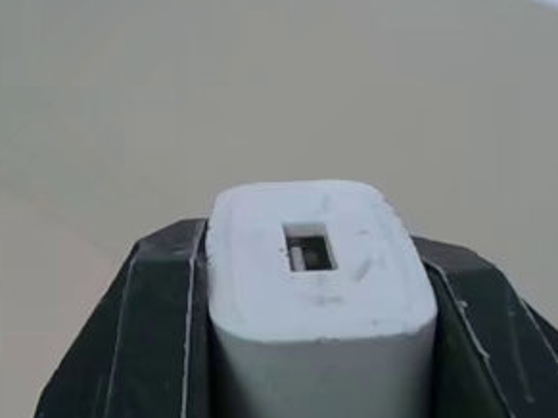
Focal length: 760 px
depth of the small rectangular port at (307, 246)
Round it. Around 3 inches.
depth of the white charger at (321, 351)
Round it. Roughly 3 inches.
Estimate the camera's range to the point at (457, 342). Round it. Somewhere near 3 inches.
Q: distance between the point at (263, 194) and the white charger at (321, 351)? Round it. About 1 inch apart.
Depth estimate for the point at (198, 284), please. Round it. Somewhere near 3 inches.
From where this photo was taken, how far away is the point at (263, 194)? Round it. That's 4 inches.
